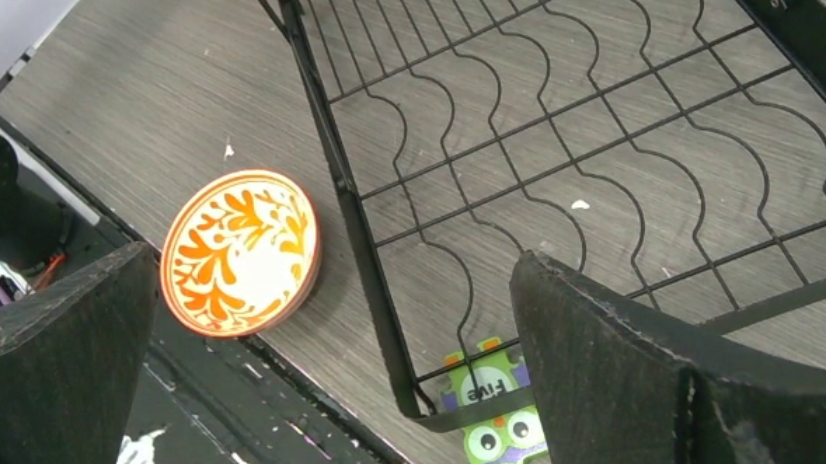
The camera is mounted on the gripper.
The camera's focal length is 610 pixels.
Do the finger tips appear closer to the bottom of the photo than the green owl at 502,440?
no
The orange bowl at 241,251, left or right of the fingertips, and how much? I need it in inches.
left 2.8in
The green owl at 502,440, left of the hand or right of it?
right
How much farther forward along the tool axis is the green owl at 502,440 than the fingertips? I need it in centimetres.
2.4cm
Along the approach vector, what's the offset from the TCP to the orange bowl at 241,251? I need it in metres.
0.168m
